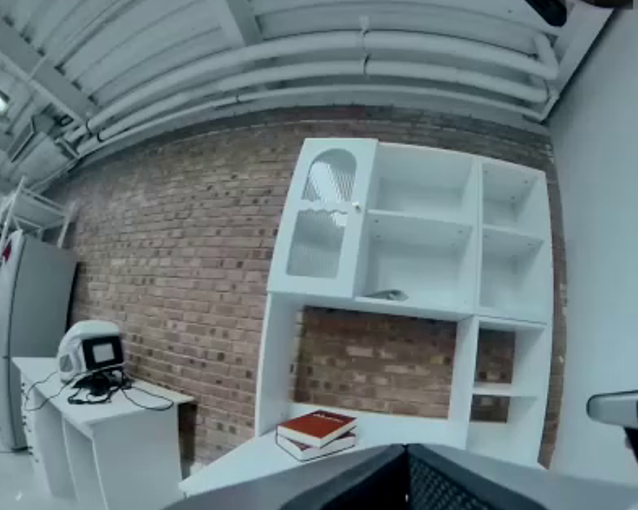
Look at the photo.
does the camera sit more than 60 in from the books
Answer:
No
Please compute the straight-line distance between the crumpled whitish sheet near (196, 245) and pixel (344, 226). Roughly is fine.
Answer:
I'd need a view that shows the crumpled whitish sheet, and this one doesn't.
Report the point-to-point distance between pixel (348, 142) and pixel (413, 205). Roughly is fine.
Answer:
Close to 15 in.
